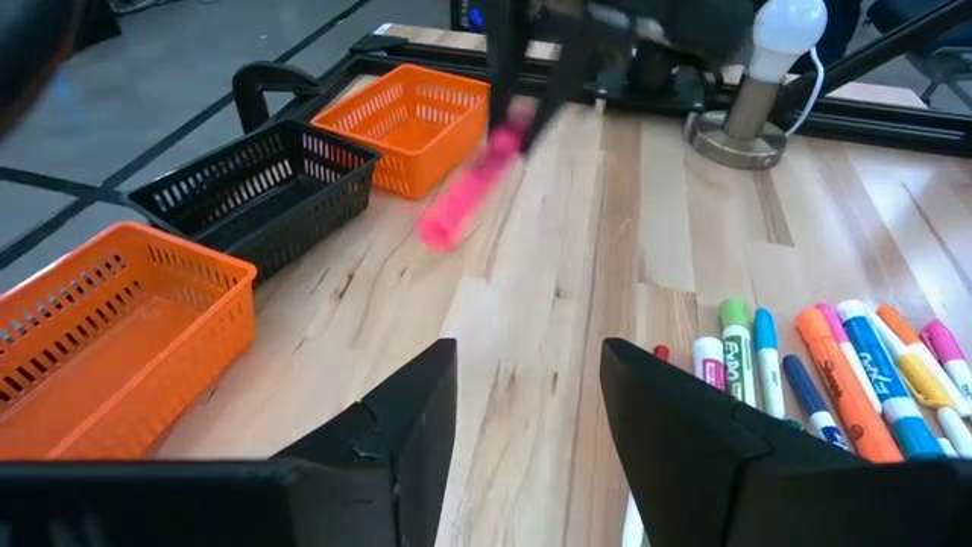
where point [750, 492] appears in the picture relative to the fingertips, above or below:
below
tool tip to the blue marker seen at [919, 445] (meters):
0.293
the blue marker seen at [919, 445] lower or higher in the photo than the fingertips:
lower
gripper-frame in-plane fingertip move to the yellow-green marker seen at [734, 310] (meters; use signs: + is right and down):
(0.160, 0.083)
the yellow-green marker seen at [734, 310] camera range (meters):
0.342
